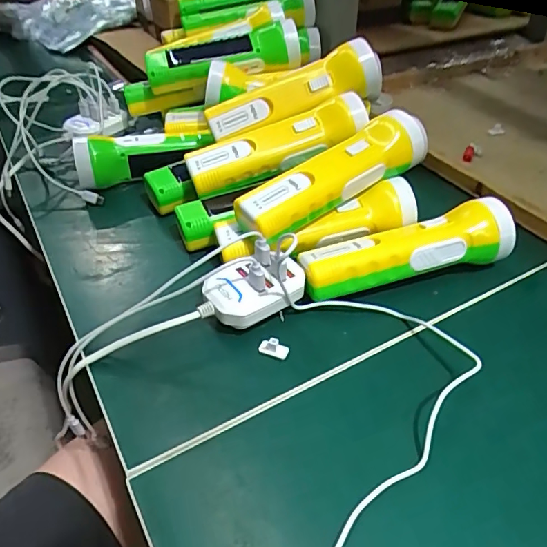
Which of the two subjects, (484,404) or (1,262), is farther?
(1,262)

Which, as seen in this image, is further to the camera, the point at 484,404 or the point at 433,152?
the point at 433,152

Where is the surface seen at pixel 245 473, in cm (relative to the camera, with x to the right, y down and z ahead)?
(-1.6, 11.4, 28.2)

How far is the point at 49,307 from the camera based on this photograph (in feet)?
3.72

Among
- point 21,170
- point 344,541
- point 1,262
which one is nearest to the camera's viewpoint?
point 344,541

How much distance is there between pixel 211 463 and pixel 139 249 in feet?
0.71

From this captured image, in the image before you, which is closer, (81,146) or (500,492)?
(500,492)

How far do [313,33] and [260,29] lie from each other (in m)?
0.13

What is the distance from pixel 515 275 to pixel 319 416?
0.715 feet

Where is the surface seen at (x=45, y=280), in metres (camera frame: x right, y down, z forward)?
(-0.495, 0.016, 1.074)

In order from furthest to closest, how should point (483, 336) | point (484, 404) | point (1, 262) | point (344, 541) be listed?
point (1, 262), point (483, 336), point (484, 404), point (344, 541)

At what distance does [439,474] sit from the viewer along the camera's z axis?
277 millimetres

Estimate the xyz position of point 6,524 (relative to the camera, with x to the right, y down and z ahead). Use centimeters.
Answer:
(-20.6, 19.3, 38.1)

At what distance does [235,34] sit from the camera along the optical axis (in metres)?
0.56

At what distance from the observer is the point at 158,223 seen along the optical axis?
1.546 feet

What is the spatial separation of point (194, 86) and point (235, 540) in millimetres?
468

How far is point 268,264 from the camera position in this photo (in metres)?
0.37

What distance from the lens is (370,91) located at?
1.606 feet

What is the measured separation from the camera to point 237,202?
0.38 metres

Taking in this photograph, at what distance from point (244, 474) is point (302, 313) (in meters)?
0.13

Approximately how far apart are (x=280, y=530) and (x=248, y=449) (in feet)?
0.16

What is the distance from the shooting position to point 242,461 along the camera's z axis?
287 mm

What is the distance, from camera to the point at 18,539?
36.6 centimetres
